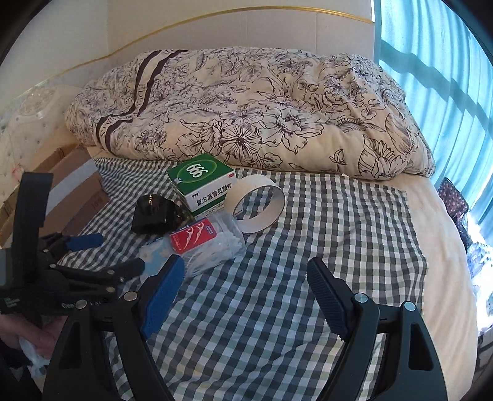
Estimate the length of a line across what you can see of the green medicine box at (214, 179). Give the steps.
Physical size ≈ 7.8 cm
Edges: (180, 197), (234, 170)
Size in pixels = √((234 - 180)² + (197 - 170)²) = 60 px
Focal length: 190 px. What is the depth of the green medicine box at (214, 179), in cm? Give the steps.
Distance from the camera = focal length · physical size / size in pixels = 190 · 7.8 / 60 = 24.7 cm
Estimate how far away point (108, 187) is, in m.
0.395
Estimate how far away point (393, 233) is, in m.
0.225
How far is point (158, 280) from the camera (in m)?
0.083
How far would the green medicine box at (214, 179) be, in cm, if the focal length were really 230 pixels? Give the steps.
Distance from the camera = focal length · physical size / size in pixels = 230 · 7.8 / 60 = 29.9 cm
